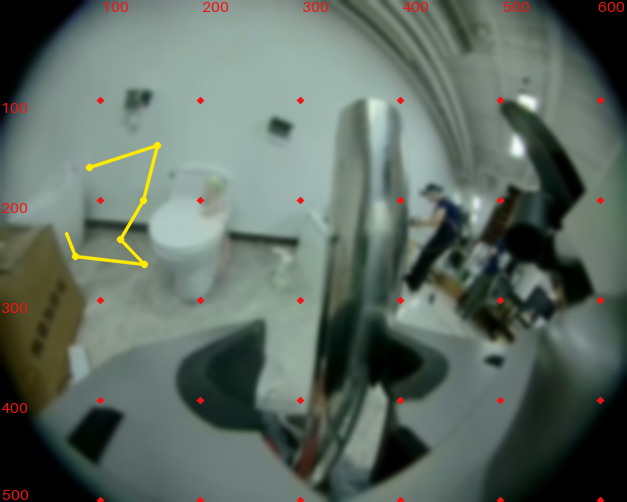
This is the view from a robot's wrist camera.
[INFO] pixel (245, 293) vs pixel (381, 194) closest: pixel (381, 194)
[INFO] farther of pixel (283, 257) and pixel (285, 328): pixel (283, 257)
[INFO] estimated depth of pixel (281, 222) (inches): 57.3
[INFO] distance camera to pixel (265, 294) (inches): 37.0
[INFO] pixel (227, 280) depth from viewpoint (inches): 35.7
